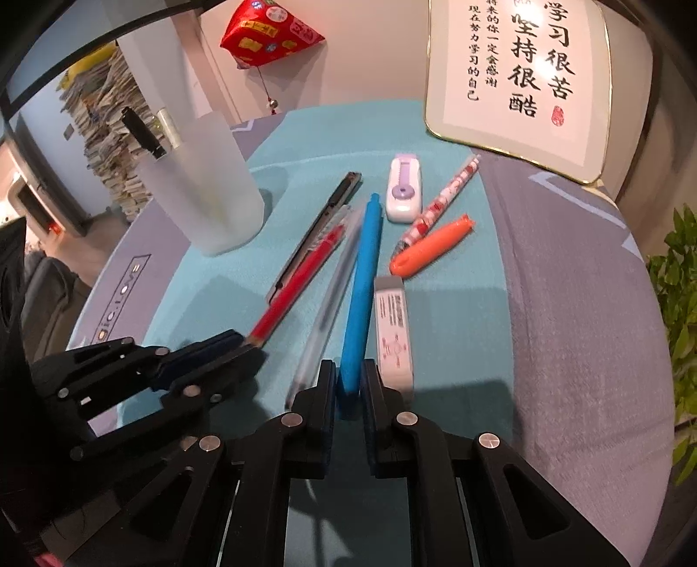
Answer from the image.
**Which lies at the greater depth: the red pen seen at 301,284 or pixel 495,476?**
The red pen seen at 301,284

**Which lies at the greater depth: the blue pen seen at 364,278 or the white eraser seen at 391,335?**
The blue pen

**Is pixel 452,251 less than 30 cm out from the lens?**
Yes

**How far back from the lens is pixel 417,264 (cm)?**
15 cm

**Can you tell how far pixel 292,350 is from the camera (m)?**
0.14 m

